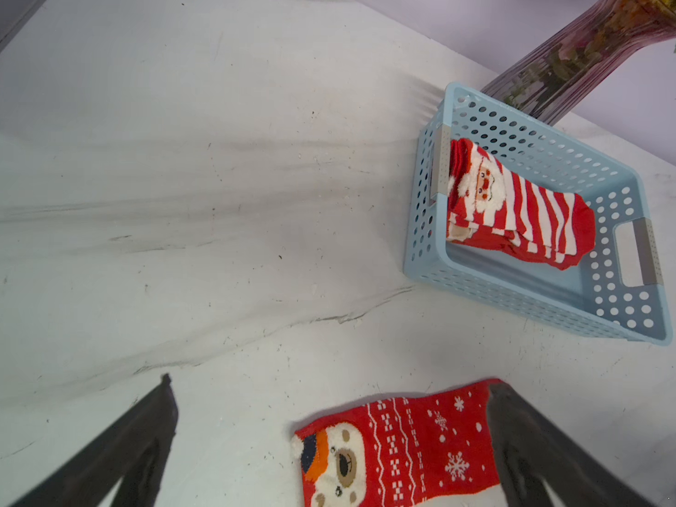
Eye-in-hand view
Operator: Sideways, where's the blue basket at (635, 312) compared to the fingertips? Use a full sentence.
Robot: The lateral shift required before the jaws line up with the blue basket is 35.1 cm right.
Operator: I need to know whether the fabric at (525, 220) is less than 80 cm from the hand's fingertips. Answer yes or no.
Robot: Yes
Operator: From the fingertips, how far forward (along the gripper axis) is the blue basket? Use a full sentence.
Robot: Depth-wise, along the approach, the blue basket lies in front of the fingers by 21.7 cm.
